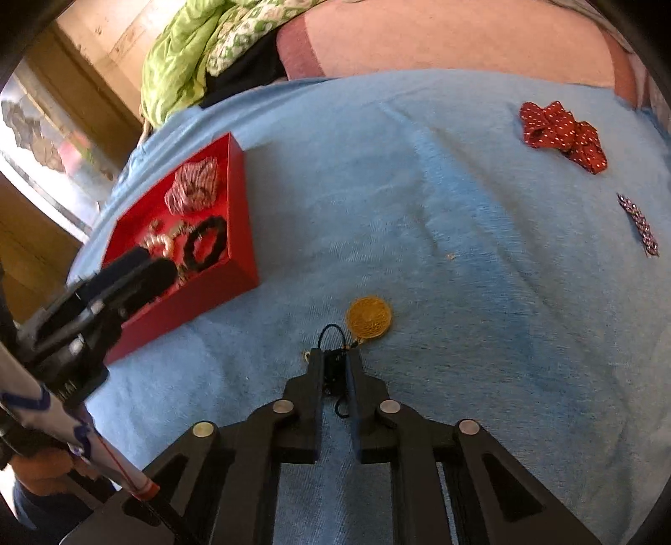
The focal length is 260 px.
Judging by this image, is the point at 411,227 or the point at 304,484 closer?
the point at 304,484

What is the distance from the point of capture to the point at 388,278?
0.489 feet

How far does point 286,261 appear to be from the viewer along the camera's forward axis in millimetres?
182

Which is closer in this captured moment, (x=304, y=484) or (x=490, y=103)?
(x=304, y=484)

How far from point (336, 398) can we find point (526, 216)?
16.6 centimetres

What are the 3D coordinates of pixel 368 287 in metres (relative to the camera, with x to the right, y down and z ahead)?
(0.022, -0.001, 0.151)

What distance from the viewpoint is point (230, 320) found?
0.571 feet

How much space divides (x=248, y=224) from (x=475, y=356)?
0.644ft

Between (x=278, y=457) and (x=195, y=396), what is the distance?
0.402 feet

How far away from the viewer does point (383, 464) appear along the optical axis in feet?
0.329

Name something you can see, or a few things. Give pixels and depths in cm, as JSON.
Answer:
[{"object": "blue bed cover", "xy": [482, 260], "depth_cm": 13.0}]

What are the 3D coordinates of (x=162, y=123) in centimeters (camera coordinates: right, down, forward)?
(-48.0, -47.1, 49.9)

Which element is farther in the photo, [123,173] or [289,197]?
[123,173]

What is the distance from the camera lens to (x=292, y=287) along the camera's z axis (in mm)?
170

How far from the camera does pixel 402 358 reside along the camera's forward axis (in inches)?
4.90

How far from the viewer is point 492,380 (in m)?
0.102

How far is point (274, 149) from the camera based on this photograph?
0.890 feet
